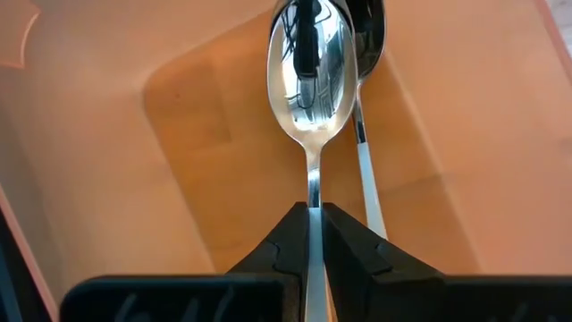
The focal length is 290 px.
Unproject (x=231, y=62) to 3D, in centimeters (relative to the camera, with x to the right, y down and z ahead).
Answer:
(-2.5, -4.5, 13.0)

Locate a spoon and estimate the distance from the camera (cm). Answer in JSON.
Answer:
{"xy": [311, 85], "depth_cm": 9.7}

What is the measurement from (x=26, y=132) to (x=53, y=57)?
3.9 cm

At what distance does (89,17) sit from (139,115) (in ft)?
0.172

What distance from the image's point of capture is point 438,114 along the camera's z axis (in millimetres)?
122

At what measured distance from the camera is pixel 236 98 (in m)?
0.130

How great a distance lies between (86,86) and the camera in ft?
0.447

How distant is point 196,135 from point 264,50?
49 millimetres

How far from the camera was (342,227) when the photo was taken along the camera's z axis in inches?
3.23

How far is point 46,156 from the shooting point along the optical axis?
14.0 centimetres

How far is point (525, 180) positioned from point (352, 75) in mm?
89

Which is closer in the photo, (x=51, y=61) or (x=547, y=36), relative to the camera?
(x=547, y=36)

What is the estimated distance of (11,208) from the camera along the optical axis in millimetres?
139

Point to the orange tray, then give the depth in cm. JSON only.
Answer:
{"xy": [108, 134], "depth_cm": 13.6}

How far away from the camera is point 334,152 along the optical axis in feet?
0.416

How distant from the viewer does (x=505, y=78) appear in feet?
0.391

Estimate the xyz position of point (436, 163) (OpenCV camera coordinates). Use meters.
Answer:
(0.063, 0.000, 0.123)
